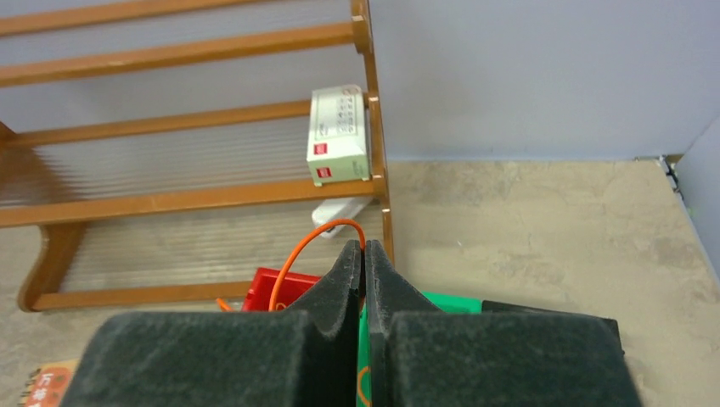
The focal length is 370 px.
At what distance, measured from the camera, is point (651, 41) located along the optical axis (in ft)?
1.297

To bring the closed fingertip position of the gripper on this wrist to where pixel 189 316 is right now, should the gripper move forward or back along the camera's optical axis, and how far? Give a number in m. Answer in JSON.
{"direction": "back", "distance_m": 0.115}

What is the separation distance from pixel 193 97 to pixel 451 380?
492 millimetres

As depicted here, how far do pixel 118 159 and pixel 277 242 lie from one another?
227mm

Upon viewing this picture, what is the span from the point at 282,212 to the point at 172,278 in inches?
6.86

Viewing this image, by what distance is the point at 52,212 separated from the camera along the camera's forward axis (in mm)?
387

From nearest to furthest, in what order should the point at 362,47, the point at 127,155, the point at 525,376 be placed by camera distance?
the point at 525,376
the point at 362,47
the point at 127,155

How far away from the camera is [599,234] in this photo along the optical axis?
0.470m

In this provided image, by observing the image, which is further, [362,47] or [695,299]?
[695,299]

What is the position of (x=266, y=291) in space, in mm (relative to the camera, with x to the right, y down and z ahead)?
(-111, 90, 407)

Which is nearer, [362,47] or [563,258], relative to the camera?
[362,47]

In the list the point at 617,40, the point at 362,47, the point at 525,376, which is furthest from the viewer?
the point at 617,40

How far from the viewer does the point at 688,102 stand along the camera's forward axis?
45.2 cm

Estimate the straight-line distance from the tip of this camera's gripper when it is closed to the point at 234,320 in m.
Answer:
0.116

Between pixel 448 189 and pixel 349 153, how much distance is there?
0.804 ft

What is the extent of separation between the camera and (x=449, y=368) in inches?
1.23

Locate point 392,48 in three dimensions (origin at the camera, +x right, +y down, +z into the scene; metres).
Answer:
(0.030, -0.189, 0.432)

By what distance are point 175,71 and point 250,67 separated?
0.312ft

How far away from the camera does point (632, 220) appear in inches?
18.70

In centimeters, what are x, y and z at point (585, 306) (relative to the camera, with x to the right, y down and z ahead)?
(25.2, 11.2, 42.2)

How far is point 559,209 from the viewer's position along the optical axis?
0.498m

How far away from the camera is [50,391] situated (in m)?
0.427

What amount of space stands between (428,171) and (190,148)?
32.9 centimetres

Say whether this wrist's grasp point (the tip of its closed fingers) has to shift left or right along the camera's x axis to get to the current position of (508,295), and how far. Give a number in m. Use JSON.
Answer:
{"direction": "right", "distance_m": 0.170}

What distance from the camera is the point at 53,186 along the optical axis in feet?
1.564

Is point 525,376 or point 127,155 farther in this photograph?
point 127,155

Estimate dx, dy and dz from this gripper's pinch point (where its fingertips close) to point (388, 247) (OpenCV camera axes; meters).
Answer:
(0.028, 0.031, 0.302)
